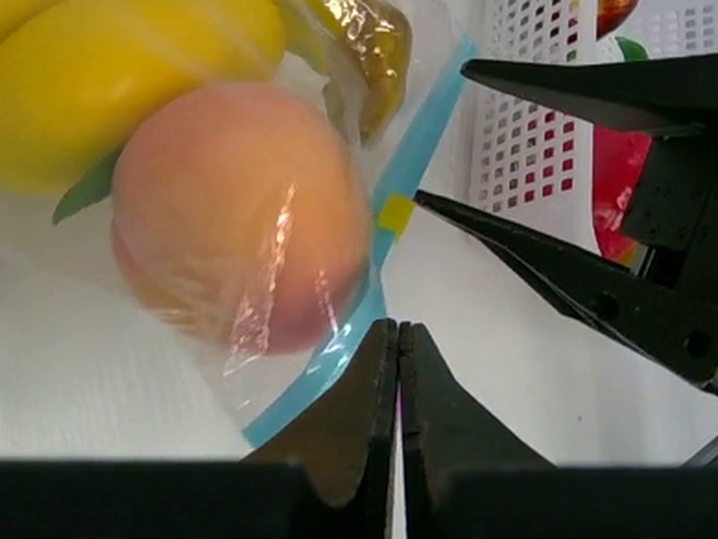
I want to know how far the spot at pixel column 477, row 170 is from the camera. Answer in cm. 43.5 centimetres
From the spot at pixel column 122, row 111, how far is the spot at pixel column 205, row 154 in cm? 3.0 centimetres
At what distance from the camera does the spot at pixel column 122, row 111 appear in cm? 20.3 centimetres
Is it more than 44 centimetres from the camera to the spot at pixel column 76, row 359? no
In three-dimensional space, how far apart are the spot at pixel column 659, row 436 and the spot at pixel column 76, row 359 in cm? 50.4 centimetres
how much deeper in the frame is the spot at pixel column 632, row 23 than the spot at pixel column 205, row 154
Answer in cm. 40.6 centimetres
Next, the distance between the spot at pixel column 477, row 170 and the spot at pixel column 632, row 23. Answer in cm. 27.8 centimetres
